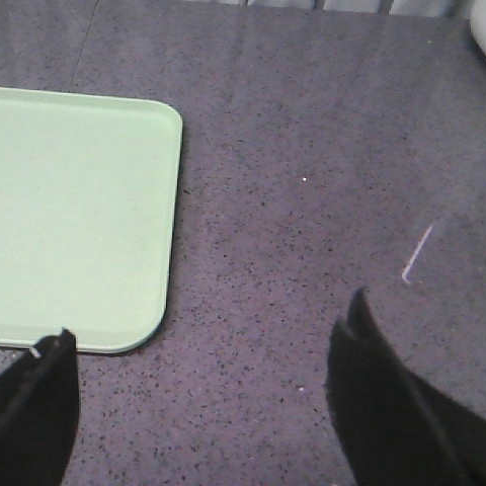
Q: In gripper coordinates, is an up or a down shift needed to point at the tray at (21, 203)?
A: down
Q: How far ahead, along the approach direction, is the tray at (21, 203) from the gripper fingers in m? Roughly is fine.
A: 0.28 m
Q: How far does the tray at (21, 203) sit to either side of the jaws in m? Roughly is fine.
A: left 0.14 m
